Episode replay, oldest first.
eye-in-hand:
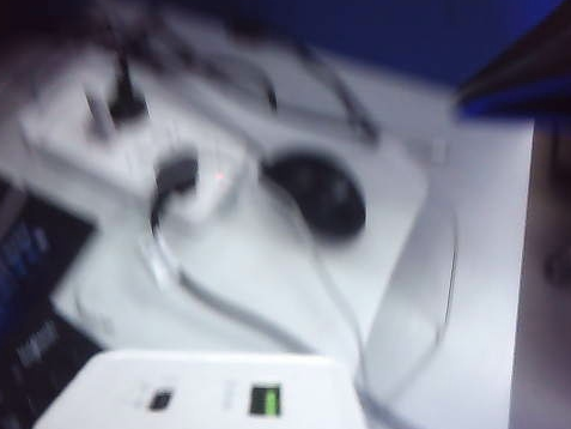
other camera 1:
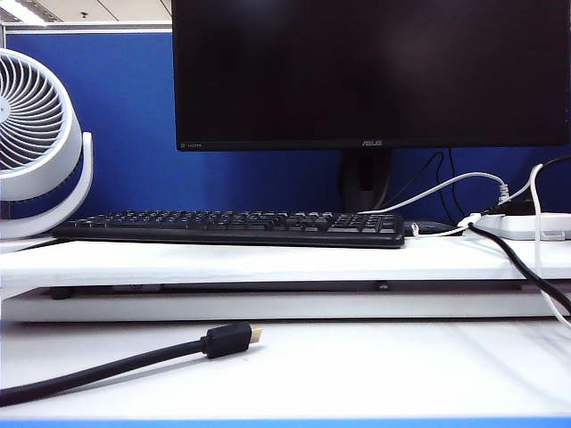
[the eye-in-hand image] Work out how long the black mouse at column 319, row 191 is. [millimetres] Approximately 99 millimetres.
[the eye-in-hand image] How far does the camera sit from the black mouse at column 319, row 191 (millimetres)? Approximately 464 millimetres.
